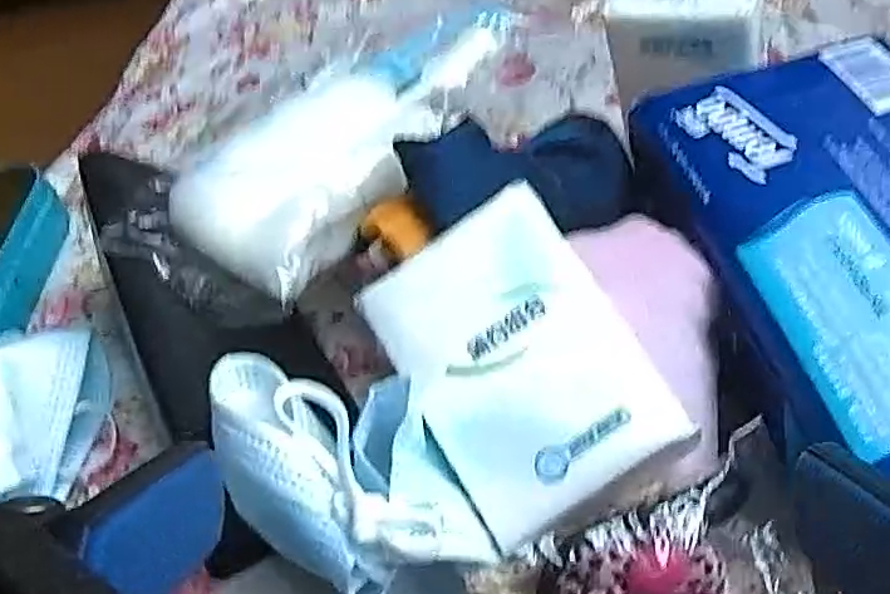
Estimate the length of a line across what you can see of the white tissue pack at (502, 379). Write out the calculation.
Real span ≈ 5.2 cm
Opposite edges: (427, 430), (613, 306)
Span in pixels = √((613 - 427)² + (430 - 306)²) = 224 px
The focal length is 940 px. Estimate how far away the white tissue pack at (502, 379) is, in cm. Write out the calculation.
Depth = focal length · real span / span in pixels = 940 · 5.2 / 224 = 21.8 cm
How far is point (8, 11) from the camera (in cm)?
177.5
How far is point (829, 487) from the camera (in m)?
0.109
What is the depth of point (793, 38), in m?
0.413
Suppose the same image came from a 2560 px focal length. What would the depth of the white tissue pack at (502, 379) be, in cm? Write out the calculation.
Depth = focal length · real span / span in pixels = 2560 · 5.2 / 224 = 59.4 cm
